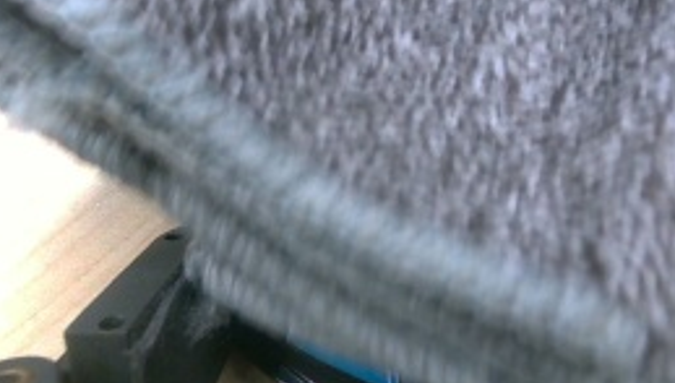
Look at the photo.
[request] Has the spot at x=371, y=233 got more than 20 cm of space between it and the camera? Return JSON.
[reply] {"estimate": false}
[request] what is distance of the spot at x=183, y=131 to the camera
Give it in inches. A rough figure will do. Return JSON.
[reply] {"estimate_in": 3}
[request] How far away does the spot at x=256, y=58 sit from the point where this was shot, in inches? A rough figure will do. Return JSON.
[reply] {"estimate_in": 3}
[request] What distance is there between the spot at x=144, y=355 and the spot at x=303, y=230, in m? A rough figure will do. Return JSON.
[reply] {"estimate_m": 0.02}
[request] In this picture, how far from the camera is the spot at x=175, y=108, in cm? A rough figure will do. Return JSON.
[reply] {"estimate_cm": 7}
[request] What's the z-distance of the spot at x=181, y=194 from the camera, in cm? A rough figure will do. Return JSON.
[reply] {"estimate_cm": 7}
